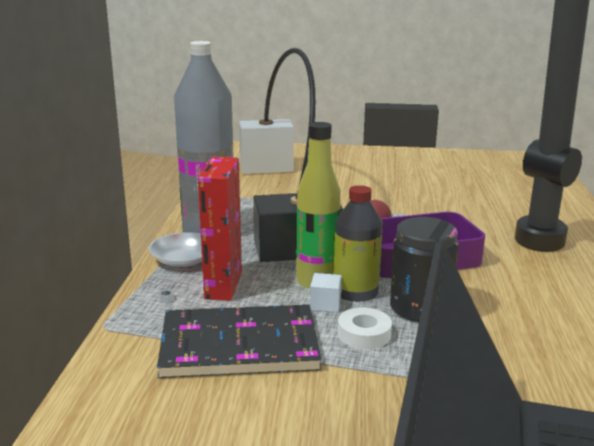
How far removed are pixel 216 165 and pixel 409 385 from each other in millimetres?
518

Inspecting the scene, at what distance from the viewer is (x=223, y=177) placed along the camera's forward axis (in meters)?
0.889

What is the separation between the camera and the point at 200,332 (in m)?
0.859

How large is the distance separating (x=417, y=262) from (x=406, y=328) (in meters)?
0.090

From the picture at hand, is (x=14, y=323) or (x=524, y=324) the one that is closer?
(x=524, y=324)

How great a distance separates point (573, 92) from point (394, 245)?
375 mm

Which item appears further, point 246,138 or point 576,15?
point 246,138

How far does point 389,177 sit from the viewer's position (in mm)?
1434

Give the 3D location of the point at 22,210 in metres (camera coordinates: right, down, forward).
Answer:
(-0.480, -0.022, 1.225)

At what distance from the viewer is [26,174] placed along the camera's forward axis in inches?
48.53

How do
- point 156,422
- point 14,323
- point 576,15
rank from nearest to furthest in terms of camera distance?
1. point 156,422
2. point 576,15
3. point 14,323

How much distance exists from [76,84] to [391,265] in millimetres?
798

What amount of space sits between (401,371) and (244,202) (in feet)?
1.872

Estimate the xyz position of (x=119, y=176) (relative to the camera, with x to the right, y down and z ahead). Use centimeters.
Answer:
(-43.4, -11.4, 170.9)

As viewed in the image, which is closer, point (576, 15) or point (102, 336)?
point (102, 336)

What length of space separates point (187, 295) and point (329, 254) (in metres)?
0.207

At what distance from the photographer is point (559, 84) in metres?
1.017

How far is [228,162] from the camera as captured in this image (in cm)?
94.7

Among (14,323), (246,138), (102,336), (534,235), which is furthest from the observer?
(246,138)

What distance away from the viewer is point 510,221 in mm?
1225

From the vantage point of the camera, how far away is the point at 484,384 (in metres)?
0.638

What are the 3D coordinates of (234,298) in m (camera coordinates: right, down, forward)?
(-0.086, 0.104, 0.965)

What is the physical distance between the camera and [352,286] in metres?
0.951
